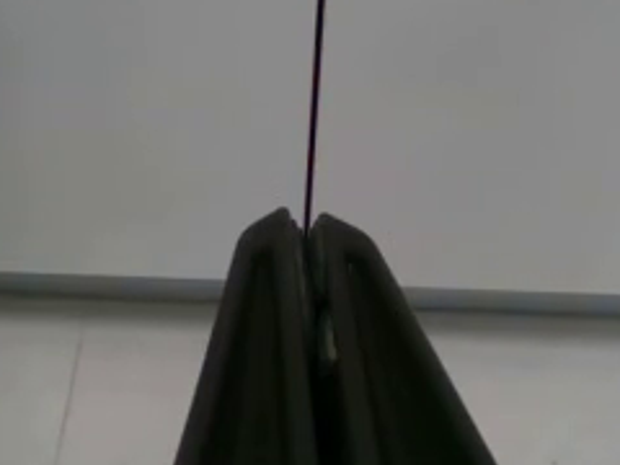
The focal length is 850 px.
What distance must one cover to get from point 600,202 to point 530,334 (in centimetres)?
20.7

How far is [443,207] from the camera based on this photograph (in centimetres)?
62.4

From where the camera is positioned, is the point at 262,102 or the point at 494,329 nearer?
the point at 262,102

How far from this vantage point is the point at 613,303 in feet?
2.632

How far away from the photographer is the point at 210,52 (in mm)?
518

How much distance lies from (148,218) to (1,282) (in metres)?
0.243

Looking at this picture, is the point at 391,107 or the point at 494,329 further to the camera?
the point at 494,329

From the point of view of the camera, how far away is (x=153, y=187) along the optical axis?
0.608 metres

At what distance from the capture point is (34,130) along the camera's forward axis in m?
0.566

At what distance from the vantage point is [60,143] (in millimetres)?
576

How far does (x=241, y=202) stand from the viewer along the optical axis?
619 mm

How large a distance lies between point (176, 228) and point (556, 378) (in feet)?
1.211

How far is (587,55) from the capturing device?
1.717ft

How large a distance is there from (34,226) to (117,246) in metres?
0.065

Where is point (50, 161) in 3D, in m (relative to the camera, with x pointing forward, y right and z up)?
(0.590, -0.183, 0.049)

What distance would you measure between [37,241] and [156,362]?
0.168 meters

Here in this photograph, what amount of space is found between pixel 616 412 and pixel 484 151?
30.7 cm

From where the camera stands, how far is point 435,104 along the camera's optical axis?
1.808 ft

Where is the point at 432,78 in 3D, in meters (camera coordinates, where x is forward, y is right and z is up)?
(0.535, 0.076, 0.094)

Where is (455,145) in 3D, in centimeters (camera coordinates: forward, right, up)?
(57.8, 9.7, 5.7)
